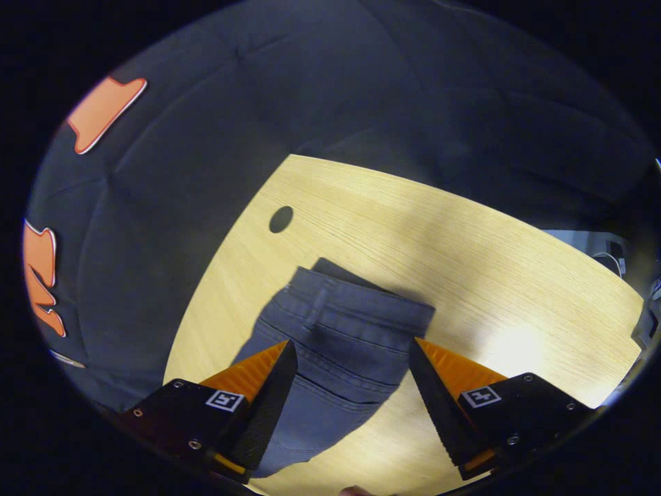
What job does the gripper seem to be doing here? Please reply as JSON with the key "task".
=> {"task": "handling or folding a pair of jeans on a table"}
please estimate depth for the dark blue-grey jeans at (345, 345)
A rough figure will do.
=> 196 mm
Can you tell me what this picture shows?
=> A two-fingered gripper with orange and black jaws is held over a dark pair of jeans on a light wooden table, with a dark cloth backdrop behind it.
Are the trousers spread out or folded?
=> They look folded.
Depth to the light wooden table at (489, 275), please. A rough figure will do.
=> 174 mm
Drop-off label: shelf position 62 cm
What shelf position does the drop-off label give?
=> 62 cm
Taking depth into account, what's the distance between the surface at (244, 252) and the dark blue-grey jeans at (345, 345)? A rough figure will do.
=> 274 mm
